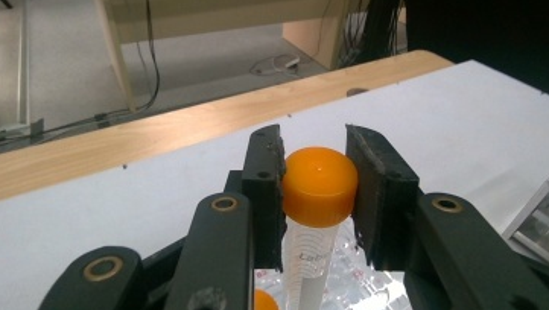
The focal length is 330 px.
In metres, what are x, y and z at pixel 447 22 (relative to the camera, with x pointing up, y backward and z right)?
(0.518, -1.257, 0.674)

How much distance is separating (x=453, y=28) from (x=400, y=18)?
0.292 meters

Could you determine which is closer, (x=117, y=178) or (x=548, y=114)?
(x=117, y=178)

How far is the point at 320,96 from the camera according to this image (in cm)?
50.3

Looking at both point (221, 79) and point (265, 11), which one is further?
point (221, 79)

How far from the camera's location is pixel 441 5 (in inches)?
49.52

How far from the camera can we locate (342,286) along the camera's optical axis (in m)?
0.244

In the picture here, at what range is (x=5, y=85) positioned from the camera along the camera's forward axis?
175.7cm

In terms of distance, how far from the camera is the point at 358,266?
10.21 inches

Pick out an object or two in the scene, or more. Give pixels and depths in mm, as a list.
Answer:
- orange-capped tube (320,187): 91 mm

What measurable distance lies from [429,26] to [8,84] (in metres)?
2.116

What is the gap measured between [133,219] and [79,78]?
191.3 cm

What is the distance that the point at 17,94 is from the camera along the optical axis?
169.9 centimetres

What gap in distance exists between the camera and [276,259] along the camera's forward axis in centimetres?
8.3

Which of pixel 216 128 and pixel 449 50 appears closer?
pixel 216 128

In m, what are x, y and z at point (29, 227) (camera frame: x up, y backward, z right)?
(-0.060, -0.276, -0.203)

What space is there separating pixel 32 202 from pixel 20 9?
3.177 m

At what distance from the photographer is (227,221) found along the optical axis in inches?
2.60
